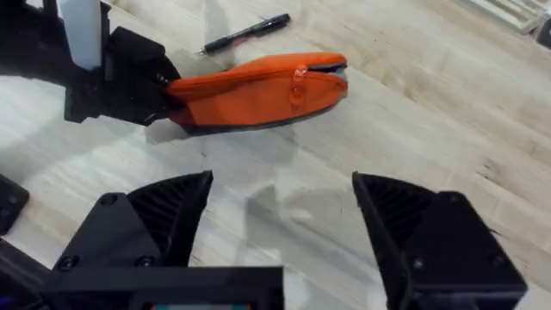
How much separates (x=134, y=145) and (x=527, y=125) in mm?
542

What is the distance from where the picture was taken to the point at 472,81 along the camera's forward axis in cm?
43.8

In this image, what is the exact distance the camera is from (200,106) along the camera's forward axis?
378 millimetres

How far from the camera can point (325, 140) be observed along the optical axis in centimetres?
43.5

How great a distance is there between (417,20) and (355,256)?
0.342 metres

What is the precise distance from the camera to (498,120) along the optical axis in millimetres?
432

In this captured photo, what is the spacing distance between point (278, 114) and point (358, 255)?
0.709 feet

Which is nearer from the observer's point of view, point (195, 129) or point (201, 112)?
point (201, 112)

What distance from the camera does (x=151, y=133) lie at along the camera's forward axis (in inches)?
17.37

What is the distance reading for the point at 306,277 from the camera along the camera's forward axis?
0.419m

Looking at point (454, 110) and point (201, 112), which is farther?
point (454, 110)

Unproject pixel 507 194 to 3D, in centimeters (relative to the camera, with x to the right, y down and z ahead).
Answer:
(30.7, 5.9, 42.3)

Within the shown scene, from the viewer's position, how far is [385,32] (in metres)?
0.447

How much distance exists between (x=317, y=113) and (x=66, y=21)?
0.298m

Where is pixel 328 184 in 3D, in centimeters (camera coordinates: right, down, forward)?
(6.7, 4.7, 43.0)

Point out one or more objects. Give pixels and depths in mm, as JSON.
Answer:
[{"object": "bag", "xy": [257, 90], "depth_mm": 361}]

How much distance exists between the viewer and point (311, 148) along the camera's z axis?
1.426 ft
